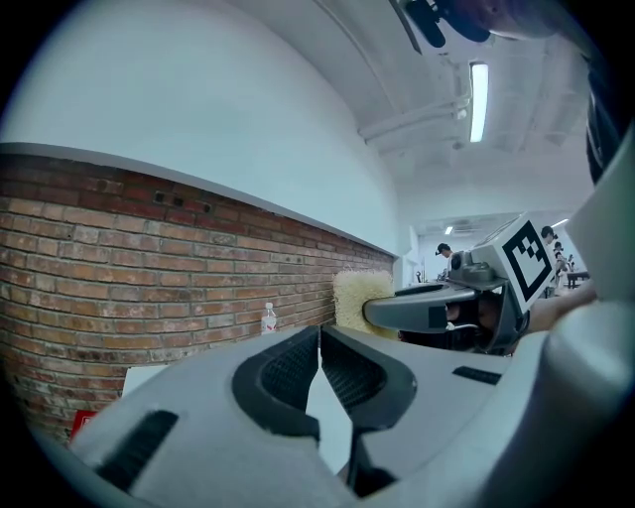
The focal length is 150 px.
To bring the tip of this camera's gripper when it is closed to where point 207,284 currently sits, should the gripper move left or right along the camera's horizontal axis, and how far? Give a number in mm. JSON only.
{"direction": "left", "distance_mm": 444}

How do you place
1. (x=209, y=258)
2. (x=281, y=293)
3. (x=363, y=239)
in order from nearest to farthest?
(x=209, y=258) < (x=281, y=293) < (x=363, y=239)

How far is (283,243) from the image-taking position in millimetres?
829

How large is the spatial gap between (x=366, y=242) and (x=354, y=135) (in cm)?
122.0

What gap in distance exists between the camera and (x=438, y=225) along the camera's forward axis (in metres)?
3.76

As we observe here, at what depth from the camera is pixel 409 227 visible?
2661 mm

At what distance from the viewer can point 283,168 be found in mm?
662

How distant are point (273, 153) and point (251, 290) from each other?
65.6cm

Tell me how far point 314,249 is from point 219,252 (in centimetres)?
60.1

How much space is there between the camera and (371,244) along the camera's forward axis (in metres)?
1.53

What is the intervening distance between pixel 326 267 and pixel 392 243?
5.277ft

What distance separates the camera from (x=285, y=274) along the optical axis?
0.83 metres

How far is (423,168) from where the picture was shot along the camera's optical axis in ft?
7.75

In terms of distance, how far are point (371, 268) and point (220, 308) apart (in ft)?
5.61

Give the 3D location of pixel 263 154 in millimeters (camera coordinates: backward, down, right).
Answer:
(-575, -438, -234)

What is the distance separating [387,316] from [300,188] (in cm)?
75.5

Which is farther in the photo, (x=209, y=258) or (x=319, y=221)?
(x=319, y=221)

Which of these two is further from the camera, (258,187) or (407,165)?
(407,165)

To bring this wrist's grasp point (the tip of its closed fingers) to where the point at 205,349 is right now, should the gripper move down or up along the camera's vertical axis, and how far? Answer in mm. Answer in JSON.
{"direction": "down", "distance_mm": 347}

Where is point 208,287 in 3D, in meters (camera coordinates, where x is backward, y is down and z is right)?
(-0.524, 0.139, -0.434)

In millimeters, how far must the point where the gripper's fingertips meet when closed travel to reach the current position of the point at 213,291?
613

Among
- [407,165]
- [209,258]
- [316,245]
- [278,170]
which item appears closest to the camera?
[209,258]

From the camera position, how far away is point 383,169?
7.284 ft

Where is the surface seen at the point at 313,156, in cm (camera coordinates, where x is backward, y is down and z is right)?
(-83.9, -60.1, -2.1)

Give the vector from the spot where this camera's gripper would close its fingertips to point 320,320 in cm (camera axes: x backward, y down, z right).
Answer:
(-93.1, 44.6, 2.6)

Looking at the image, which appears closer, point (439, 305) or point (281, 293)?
point (439, 305)

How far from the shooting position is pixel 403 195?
272.3 centimetres
